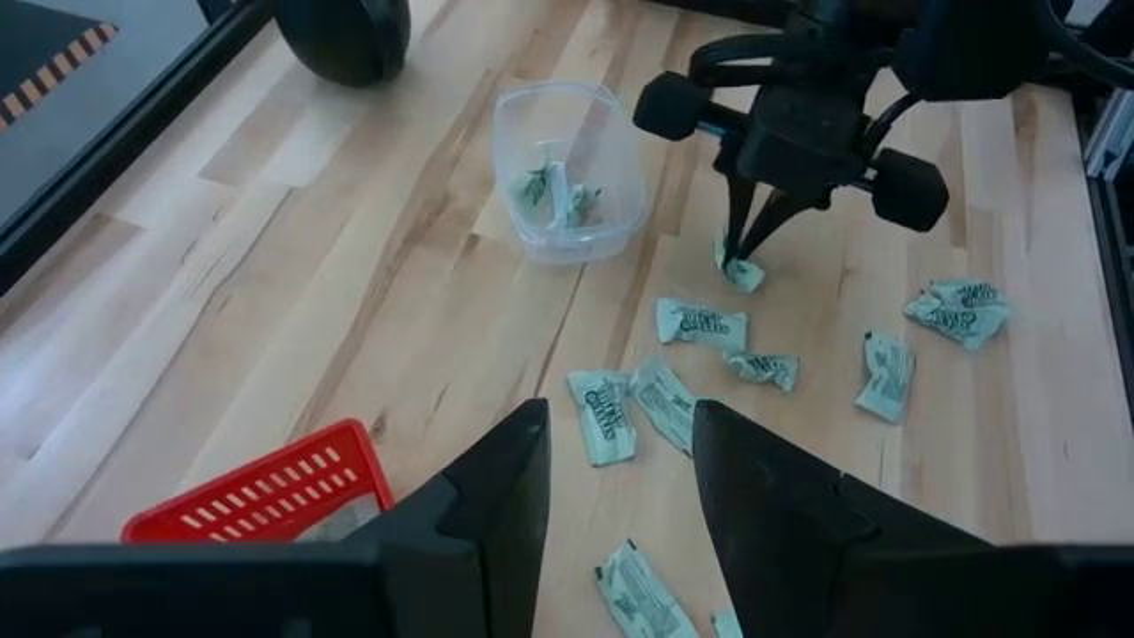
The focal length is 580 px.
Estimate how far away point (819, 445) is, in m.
0.345
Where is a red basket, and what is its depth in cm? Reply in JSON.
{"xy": [277, 495], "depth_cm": 29.4}
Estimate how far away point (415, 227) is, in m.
0.416
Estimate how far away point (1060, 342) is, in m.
0.385
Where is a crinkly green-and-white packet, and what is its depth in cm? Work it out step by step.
Position in the image: (695, 325)
Opposite edges: (656, 319), (746, 330)
Size in pixels = √((746 − 656)² + (330 − 319)²) = 91 px
True size ≈ 5.9 cm
Distance from the camera = focal length × true size ÷ size in pixels = 580 × 5.9 ÷ 91 = 37.6 cm
